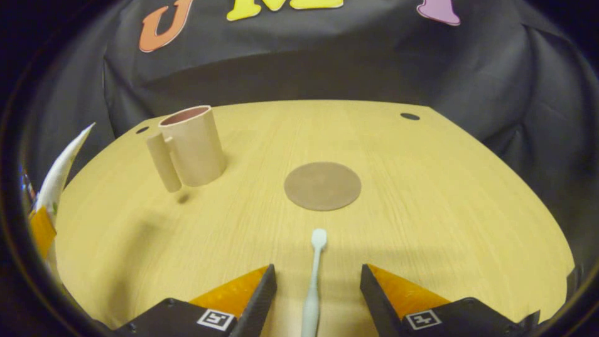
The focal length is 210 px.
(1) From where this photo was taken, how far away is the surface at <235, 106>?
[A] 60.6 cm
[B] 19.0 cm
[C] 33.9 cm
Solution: A
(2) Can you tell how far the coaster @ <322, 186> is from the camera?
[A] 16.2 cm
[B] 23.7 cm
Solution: B
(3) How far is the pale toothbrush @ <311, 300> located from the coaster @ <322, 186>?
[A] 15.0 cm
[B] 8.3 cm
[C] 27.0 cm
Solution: A
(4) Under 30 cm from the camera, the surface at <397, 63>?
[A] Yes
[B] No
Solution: B
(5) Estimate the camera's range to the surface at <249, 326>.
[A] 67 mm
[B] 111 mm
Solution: A
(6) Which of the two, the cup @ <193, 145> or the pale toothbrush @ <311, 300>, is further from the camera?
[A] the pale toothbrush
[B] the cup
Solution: B
